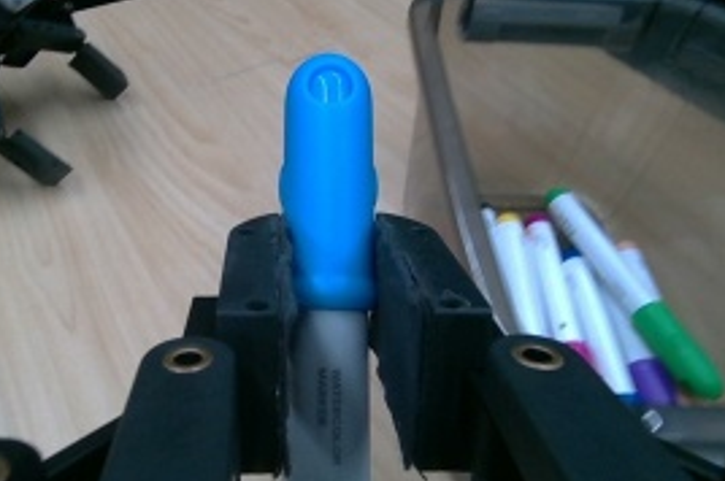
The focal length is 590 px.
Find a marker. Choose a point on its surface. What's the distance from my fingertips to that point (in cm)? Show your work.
Where the fingertips would meet: pixel (327, 256), depth ≈ 11.2 cm
Marker: pixel (688, 363), depth ≈ 26.8 cm
Forward = object depth − fingertip depth = 26.8 − 11.2 = 15.6 cm
Right of the fingertips ≈ 17.8 cm
Down from the fingertips ≈ 5.9 cm
Straight-line distance = √(forward² + right² + down²) = √(15.6² + 17.8² + 5.9²) = 24.4 cm
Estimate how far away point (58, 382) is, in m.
0.284
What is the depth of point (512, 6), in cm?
30.0
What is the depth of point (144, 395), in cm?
6.2
